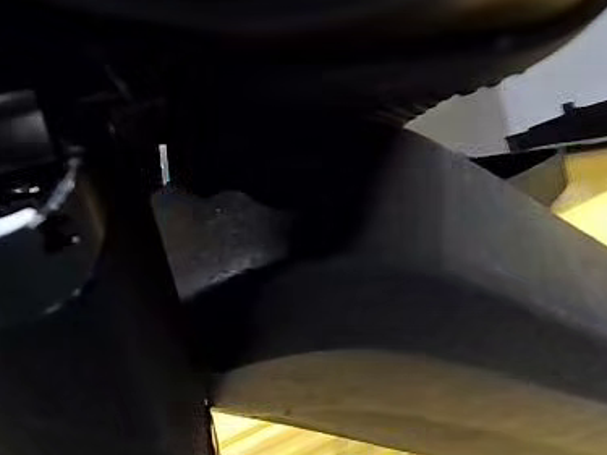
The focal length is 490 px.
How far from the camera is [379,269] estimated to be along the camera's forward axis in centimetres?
9.6

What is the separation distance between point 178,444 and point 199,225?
0.041 m

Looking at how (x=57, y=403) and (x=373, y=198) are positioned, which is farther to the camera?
(x=373, y=198)

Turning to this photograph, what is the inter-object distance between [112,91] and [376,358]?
6.9cm

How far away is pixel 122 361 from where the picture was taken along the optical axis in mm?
67

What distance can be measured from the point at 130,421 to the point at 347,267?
47 mm

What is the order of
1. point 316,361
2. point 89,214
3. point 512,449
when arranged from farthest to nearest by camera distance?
point 512,449 > point 316,361 > point 89,214

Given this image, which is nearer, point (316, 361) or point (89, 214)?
point (89, 214)

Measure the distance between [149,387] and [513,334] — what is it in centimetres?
7.9

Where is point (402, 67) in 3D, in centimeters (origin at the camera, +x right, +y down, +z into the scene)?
(1.2, -2.0, 6.5)

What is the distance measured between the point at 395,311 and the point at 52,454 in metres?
0.066

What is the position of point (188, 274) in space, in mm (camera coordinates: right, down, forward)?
(-21, 8, 86)

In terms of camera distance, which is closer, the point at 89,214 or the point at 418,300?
the point at 89,214

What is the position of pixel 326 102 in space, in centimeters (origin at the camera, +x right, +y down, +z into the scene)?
(0.3, -1.8, 7.2)

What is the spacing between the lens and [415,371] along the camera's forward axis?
0.335ft

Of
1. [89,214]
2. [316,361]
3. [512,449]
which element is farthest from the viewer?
[512,449]

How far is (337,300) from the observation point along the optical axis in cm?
9.2

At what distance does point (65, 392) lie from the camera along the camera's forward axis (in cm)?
6.3

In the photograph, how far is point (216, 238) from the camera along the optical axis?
0.299 ft

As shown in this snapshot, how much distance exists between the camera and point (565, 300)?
12.3 cm

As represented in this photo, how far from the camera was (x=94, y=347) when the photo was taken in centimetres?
6.3

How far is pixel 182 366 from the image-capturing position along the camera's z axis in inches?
3.13
